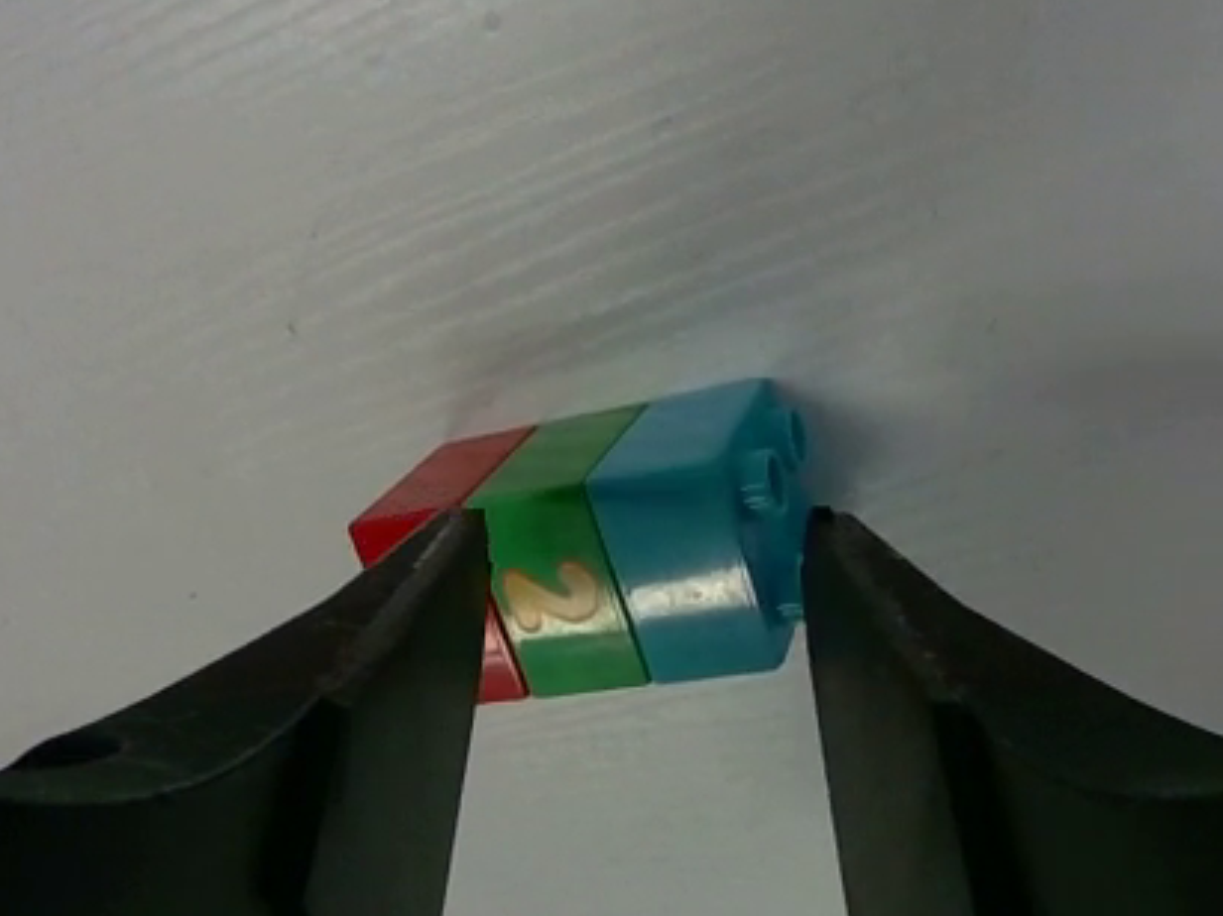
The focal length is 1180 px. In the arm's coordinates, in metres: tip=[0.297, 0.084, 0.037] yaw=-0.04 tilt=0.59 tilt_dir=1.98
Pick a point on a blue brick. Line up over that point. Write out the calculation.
Blue brick: at (700, 504)
Spot straight below the gripper: (651, 522)
Offset right in the picture ≈ 0.007 m
Offset up in the picture ≈ 0.003 m
Picture right, in the arm's axes = (cos(yaw), sin(yaw)) = (cos(-0.04), sin(-0.04)) = (0.999, -0.040)
Picture up, in the arm's axes = (-sin(yaw), cos(yaw)) = (0.040, 0.999)
Move = offset right × picture right + offset up × picture up = 0.007 × (0.999, -0.040) + 0.003 × (0.040, 0.999) = (0.007, 0.003) m
Goal = tip + move = (0.297, 0.084) + (0.007, 0.003) = (0.304, 0.087) m
Length of the move = √(0.007² + 0.003²) = 0.008 m
Lined up to begin with (within 0.02 m)? 0.008 < 0.02, so yes
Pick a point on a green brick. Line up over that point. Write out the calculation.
Green brick: at (554, 587)
Spot straight below the gripper: (651, 522)
Offset right in the picture ≈ -0.014 m
Offset up in the picture ≈ -0.012 m
Picture right, in the arm's axes = (cos(yaw), sin(yaw)) = (cos(-0.04), sin(-0.04)) = (0.999, -0.040)
Picture up, in the arm's axes = (-sin(yaw), cos(yaw)) = (0.040, 0.999)
Move = offset right × picture right + offset up × picture up = -0.014 × (0.999, -0.040) + (-0.012) × (0.040, 0.999) = (-0.014, -0.011) m
Goal = tip + move = (0.297, 0.084) + (-0.014, -0.011) = (0.283, 0.073) m
Length of the move = √((-0.014)² + (-0.011)²) = 0.018 m
Lined up to begin with (within 0.02 m)? 0.018 < 0.02, so yes
